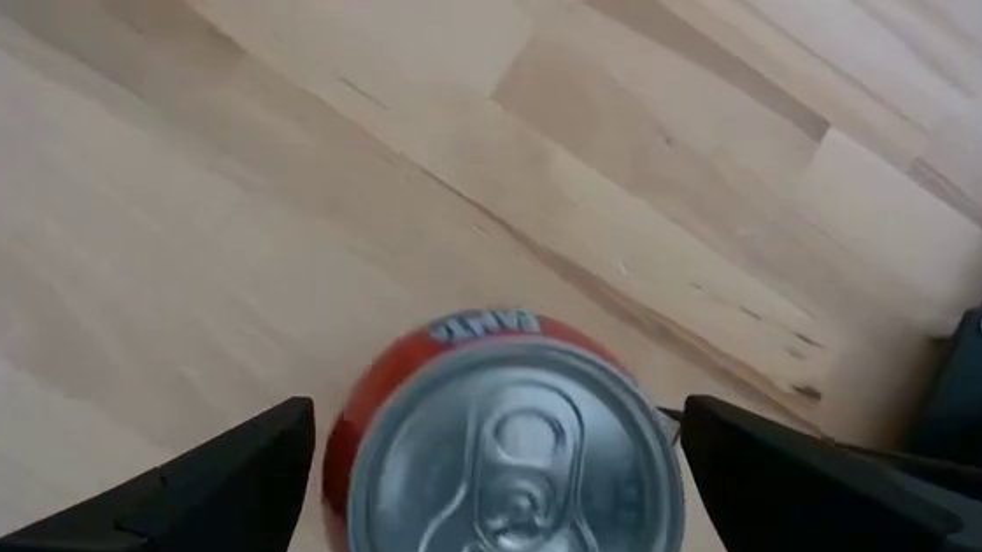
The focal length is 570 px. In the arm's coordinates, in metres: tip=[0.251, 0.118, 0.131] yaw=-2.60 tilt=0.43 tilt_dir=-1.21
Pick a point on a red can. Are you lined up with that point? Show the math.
Red can: at (500, 482)
Going straight down, the gripper lands at: (507, 416)
Gap right in the image ~ -0.006 m
Gap up in the image ~ -0.006 m
Image right, in the arm's axes = (cos(yaw), sin(yaw)) = (cos(-2.60), sin(-2.60)) = (-0.857, -0.516)
Image up, in the arm's axes = (-sin(yaw), cos(yaw)) = (0.516, -0.857)
Move = gap right * image right + gap up * image up = -0.006 * (-0.857, -0.516) + (-0.006) * (0.516, -0.857) = (0.002, 0.008) m
New position = tip + move = (0.251, 0.118) + (0.002, 0.008) = (0.253, 0.126) m
Length of the move = sqrt(0.002**2 + 0.008**2) = 0.008 m
Lined up (within 0.02 m)? 0.008 < 0.02, so yes
